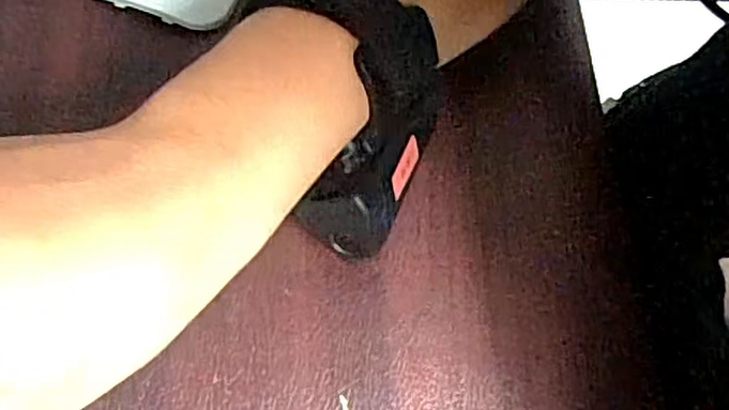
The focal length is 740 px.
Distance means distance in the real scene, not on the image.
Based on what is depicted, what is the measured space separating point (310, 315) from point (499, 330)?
0.245 feet

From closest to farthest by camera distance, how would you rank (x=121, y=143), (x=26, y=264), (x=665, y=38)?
(x=26, y=264) → (x=121, y=143) → (x=665, y=38)

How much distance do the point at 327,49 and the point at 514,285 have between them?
0.461ft

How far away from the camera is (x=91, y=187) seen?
0.558 ft

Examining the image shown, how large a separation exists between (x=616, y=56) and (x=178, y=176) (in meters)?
0.421

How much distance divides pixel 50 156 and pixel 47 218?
0.067 ft

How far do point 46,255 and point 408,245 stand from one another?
6.66 inches

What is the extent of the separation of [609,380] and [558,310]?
3.2 cm

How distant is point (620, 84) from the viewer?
53.9 cm

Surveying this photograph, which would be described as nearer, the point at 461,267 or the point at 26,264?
the point at 26,264

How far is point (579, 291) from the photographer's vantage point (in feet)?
1.009

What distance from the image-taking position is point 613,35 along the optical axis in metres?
0.515

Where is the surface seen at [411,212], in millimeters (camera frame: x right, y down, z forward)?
(19, 3, 308)

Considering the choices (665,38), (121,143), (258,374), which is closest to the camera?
(121,143)

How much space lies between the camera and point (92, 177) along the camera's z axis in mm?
173

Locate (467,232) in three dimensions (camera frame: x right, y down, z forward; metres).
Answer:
(0.042, 0.011, 0.309)

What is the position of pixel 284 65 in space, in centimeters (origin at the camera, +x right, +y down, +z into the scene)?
(-2.3, -3.9, 20.5)

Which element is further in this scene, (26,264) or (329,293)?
(329,293)

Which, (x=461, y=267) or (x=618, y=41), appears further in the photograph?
(x=618, y=41)

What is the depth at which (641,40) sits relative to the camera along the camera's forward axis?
1.700ft

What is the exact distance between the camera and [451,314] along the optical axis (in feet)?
0.982

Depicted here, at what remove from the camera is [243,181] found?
7.71 inches

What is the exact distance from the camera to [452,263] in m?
0.305
